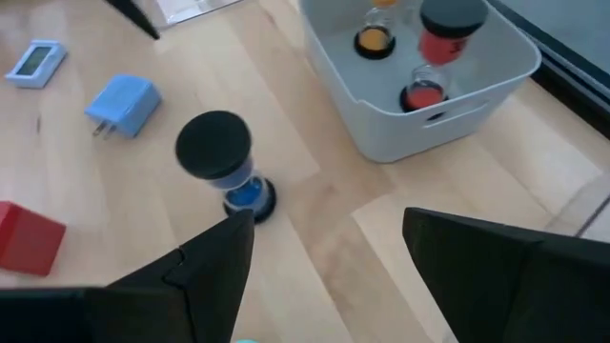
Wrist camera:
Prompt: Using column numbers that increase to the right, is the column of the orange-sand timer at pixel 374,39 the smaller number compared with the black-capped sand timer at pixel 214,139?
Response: no

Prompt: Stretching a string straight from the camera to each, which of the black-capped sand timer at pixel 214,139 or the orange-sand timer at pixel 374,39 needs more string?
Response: the orange-sand timer

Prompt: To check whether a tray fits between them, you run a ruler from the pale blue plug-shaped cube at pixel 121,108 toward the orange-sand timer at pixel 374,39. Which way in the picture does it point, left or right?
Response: right

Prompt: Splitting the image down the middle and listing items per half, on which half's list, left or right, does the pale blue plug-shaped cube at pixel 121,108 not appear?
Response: right

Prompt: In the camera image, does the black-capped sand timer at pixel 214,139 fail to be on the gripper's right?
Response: yes

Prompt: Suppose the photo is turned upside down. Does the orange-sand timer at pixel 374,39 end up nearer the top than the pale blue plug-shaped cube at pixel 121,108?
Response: no

